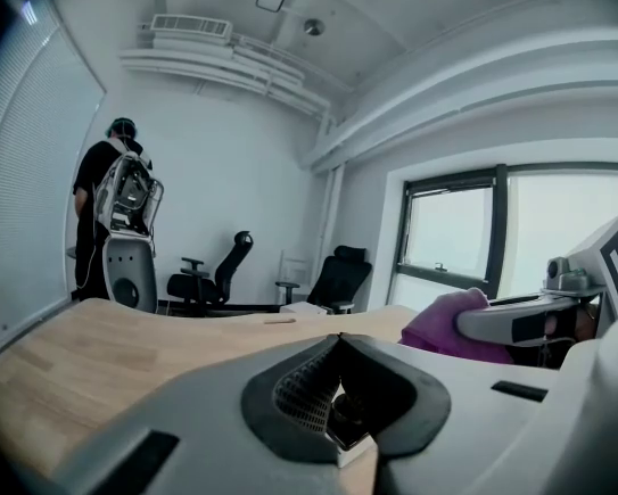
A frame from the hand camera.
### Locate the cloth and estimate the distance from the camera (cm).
[442, 322], 12.0 cm

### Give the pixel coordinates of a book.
not in the image

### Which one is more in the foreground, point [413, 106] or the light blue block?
no light blue block in this image

